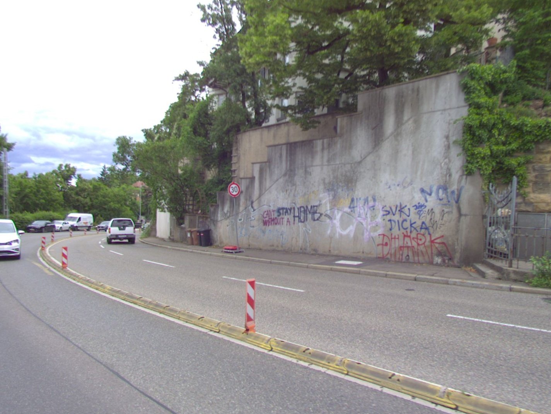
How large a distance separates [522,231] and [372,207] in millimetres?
4187

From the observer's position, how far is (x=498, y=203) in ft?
35.3

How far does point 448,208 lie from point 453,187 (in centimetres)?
58

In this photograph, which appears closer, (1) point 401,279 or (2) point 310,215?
(1) point 401,279

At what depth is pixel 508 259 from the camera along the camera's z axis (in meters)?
8.99

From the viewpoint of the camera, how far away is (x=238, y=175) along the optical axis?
2208 centimetres

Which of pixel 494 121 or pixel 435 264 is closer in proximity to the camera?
pixel 494 121

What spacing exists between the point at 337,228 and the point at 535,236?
5891 mm

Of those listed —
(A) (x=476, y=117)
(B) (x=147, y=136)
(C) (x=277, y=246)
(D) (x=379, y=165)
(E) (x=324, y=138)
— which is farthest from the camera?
(B) (x=147, y=136)

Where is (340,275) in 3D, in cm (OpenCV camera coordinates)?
(184, 189, 1085)

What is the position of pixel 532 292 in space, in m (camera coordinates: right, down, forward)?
(5.33, 1.72, 7.93)

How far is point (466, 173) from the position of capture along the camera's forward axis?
10153mm

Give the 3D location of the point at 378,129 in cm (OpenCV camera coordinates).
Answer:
(332, -241, 1237)

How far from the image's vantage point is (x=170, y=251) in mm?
21110

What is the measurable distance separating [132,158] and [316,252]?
16583mm

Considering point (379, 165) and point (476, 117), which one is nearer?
point (476, 117)

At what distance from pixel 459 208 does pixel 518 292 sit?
114 inches

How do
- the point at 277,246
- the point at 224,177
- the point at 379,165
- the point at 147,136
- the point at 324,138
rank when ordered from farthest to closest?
the point at 147,136, the point at 224,177, the point at 277,246, the point at 324,138, the point at 379,165

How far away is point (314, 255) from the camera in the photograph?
47.7 feet

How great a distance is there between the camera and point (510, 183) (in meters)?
10.6

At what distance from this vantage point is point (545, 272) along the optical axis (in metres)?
7.99

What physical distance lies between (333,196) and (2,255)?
43.9ft

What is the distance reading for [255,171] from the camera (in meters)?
20.6
